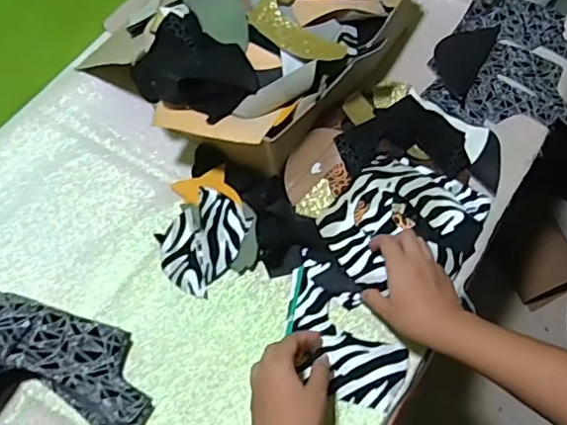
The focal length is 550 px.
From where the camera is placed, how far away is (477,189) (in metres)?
0.648

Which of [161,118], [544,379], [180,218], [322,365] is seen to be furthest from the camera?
[180,218]

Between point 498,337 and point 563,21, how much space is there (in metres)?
0.509

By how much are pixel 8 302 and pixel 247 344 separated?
0.229 m

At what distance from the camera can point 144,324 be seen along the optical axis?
624mm

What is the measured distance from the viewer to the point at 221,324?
61.6 cm

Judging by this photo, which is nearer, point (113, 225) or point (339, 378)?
point (339, 378)

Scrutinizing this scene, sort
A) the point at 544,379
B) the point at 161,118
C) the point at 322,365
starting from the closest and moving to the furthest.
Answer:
the point at 544,379 → the point at 322,365 → the point at 161,118

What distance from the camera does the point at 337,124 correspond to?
0.655 metres

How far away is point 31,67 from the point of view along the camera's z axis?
2.502 ft

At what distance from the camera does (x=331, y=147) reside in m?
0.650

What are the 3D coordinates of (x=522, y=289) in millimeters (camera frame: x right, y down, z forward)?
(603, 193, 1323)

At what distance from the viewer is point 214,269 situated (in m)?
0.633

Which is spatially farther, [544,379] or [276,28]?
[276,28]

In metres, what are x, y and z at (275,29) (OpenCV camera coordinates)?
(-0.006, -0.203, 0.608)

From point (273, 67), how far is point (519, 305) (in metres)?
0.998

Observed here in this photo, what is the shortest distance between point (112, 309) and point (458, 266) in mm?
381

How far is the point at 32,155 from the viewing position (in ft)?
2.427

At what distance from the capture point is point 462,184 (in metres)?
0.646

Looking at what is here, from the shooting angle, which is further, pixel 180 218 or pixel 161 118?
pixel 180 218

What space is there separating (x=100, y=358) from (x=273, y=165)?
10.37 inches

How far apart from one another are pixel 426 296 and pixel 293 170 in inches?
8.95

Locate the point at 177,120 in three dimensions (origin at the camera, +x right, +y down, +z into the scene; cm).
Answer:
(-10.7, -9.8, 59.5)
